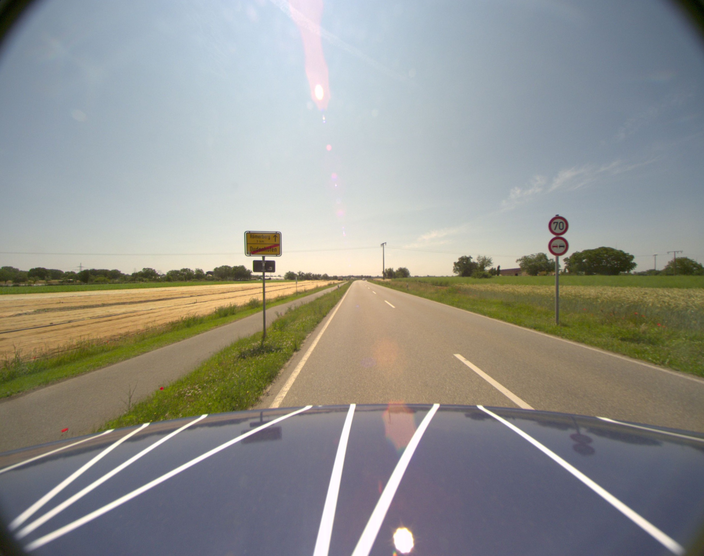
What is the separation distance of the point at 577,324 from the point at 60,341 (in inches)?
784

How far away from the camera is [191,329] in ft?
34.5

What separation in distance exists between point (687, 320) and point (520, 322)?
12.3 ft

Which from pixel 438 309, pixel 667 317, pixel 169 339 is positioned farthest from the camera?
pixel 438 309

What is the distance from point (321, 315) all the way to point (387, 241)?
6275 cm

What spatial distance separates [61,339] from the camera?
1085 cm

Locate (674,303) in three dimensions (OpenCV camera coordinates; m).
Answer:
(9.46, 0.66, 7.29)

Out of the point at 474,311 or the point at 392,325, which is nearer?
the point at 392,325

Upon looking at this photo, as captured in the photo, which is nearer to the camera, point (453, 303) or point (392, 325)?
point (392, 325)

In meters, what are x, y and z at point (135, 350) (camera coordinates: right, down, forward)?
(-6.46, 2.08, 7.35)

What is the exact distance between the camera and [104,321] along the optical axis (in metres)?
15.8

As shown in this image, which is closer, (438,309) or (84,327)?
(438,309)

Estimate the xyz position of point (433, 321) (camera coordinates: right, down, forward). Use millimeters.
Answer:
(3038, 1524, 9382)

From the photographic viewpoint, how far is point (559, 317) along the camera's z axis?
9.04 m

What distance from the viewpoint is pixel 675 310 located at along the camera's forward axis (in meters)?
6.50

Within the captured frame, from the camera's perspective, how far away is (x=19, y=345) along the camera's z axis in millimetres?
10417

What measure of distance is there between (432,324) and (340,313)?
453 centimetres

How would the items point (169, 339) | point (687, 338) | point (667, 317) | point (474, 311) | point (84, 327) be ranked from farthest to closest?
point (84, 327)
point (474, 311)
point (169, 339)
point (667, 317)
point (687, 338)

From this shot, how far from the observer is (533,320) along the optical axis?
357 inches

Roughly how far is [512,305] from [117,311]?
30149 millimetres

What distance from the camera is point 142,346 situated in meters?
7.83

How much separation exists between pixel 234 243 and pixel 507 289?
57.5 ft

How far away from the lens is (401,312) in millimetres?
11450
